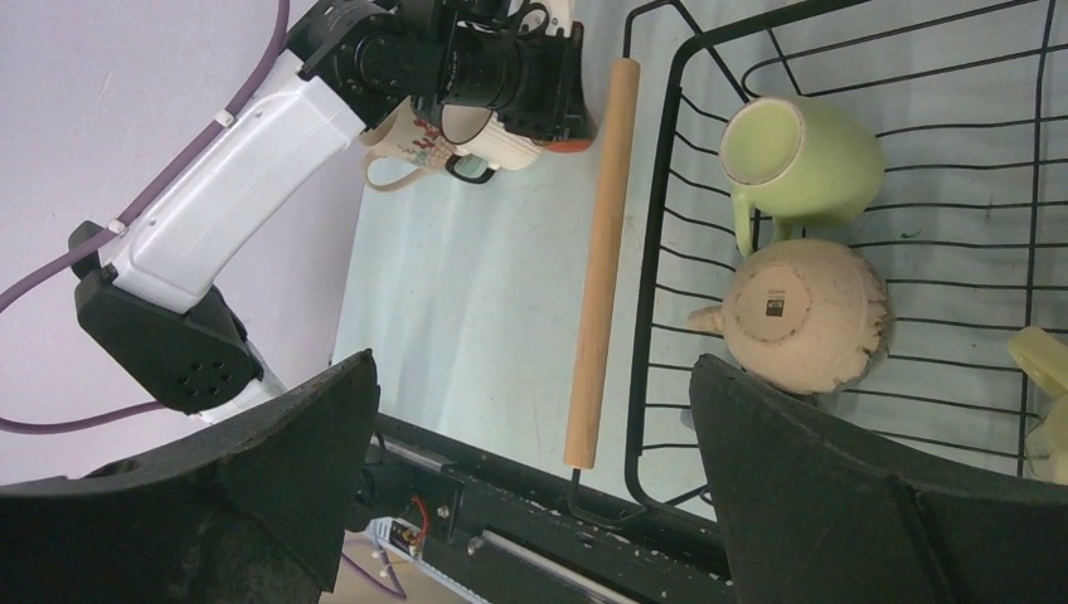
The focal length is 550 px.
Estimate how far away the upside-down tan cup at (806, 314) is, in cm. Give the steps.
Actual span ≈ 9.5 cm
Edges: (740, 265), (871, 364)
Span in pixels = sqrt((871 - 740)^2 + (364 - 265)^2) = 164 px
Depth = focal length * actual span / span in pixels = 550 * 9.5 / 164 = 31.9 cm
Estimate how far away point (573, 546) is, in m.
0.53
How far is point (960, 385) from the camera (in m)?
0.35
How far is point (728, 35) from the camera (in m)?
0.34
